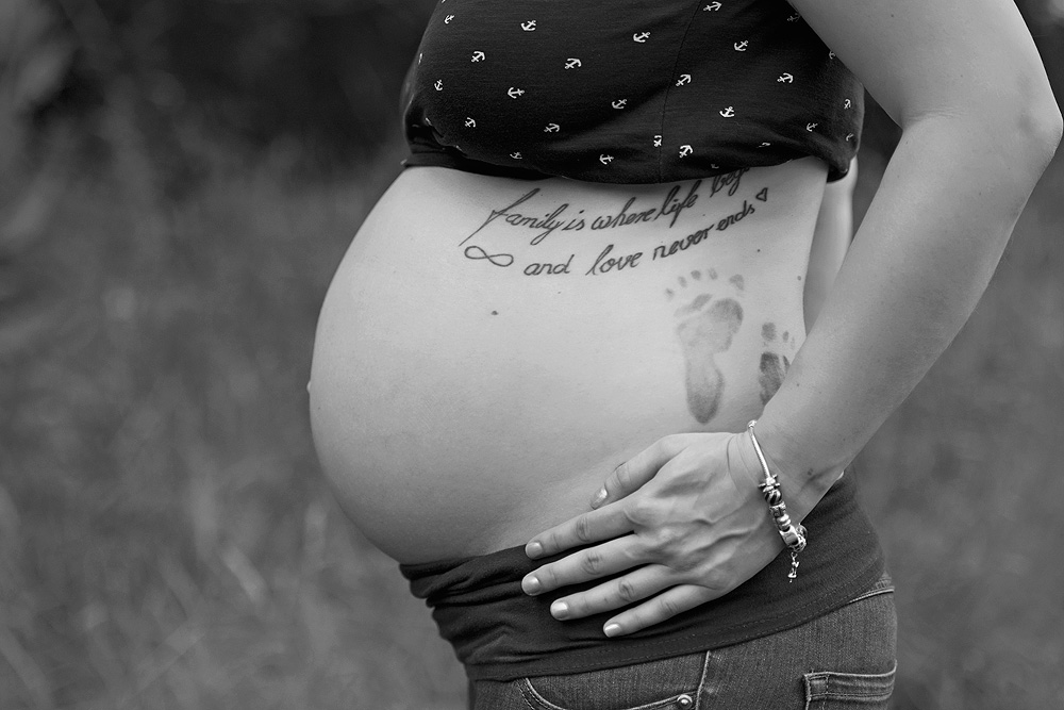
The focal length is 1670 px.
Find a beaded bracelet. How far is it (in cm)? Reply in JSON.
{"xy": [780, 509], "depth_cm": 93.4}
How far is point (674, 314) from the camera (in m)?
0.993
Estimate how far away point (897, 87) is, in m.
0.912
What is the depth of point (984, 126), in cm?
88.9
